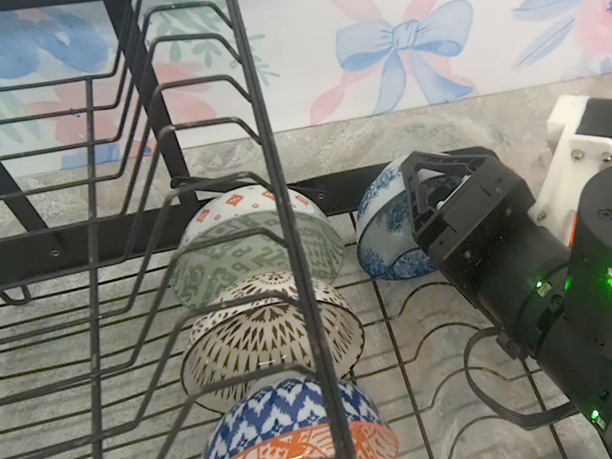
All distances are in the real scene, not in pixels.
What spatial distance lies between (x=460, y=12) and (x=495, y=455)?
0.386m

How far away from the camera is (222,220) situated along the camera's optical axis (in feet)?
1.146

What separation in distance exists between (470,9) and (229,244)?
0.337 metres

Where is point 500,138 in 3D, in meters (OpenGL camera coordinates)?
(0.210, 0.092, -0.530)

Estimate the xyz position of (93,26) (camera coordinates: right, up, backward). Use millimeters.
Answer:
(-159, 150, -461)

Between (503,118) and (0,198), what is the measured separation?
1.462 feet

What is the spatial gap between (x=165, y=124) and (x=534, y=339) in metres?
0.251

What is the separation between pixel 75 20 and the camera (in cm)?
45.6

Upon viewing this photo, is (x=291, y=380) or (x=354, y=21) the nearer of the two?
(x=291, y=380)

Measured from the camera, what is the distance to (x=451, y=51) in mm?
534

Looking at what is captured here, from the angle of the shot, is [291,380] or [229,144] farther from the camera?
[229,144]

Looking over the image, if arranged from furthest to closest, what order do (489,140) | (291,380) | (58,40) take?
1. (489,140)
2. (58,40)
3. (291,380)

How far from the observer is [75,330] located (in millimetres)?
449

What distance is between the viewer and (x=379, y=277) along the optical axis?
42.4 cm

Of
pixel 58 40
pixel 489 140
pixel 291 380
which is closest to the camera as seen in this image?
pixel 291 380

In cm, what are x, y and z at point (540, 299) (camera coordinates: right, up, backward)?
(12.1, -3.4, -25.0)

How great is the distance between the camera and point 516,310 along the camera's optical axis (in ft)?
0.854

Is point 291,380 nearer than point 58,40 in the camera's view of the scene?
Yes

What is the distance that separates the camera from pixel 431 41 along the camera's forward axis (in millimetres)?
522

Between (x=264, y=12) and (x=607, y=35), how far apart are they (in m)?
0.396

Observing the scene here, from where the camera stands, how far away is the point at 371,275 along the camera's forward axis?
0.429 m

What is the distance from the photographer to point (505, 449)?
364 mm

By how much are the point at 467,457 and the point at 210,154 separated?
348mm
